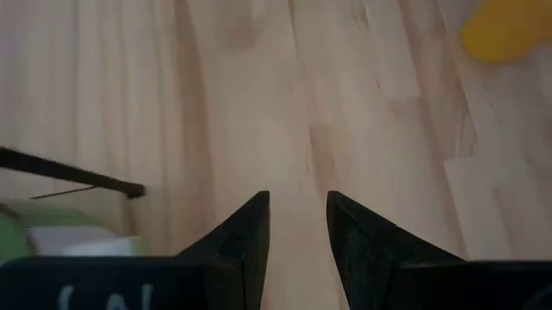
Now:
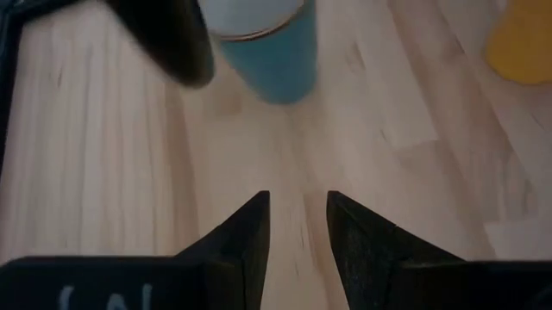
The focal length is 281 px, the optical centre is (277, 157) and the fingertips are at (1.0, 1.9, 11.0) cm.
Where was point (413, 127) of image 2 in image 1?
[402, 83]
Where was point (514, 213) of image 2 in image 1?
[464, 154]
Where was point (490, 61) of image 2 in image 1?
[463, 41]
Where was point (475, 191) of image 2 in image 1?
[441, 138]
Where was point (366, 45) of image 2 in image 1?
[371, 7]
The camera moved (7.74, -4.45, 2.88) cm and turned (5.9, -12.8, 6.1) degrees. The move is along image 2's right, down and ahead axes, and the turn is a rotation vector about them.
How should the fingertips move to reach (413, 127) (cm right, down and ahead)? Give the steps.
In image 1: (402, 83)
Lens distortion: small
Corrected for the turn = (402, 83) rotated by (-5.9, 12.8, -6.1) degrees = (474, 88)
Shift in x = 474 - 413 = 61 px
Pixels from centre = 474 - 277 = 197 px
Depth = (focal length · move right - pixels from centre · move ahead) / shift = (281 · 7.74 - 197 · 2.88) / 61 = (2174.94 - 567.36) / 61 = 1607.58 / 61 = 26.4 cm
Right of the camera ≈ 12.9 cm
Down from the camera ≈ -2.9 cm
From the fingertips = (right, down, depth) - fingertips = (12.9, -2.9, 26.4) - (1.0, 1.9, 11.0) = (11.9, -4.8, 15.4) cm
If I closed now, would that point be between the fingertips? no
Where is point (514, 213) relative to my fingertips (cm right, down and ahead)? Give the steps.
In image 1: (464, 154)
Lens distortion: small
Corrected for the turn = (464, 154) rotated by (-5.9, 12.8, -6.1) degrees = (572, 158)
Shift in x = 572 - 514 = 58 px
Pixels from centre = 572 - 277 = 295 px
Depth = (focal length · move right - pixels from centre · move ahead) / shift = (281 · 7.74 - 295 · 2.88) / 58 = (2174.94 - 849.6) / 58 = 1325.34 / 58 = 22.9 cm
Right of the camera ≈ 19.6 cm
Down from the camera ≈ 4.6 cm
From the fingertips = (right, down, depth) - fingertips = (19.6, 4.6, 22.9) - (1.0, 1.9, 11.0) = (18.6, 2.7, 11.9) cm
If I closed now, would that point be between the fingertips? no
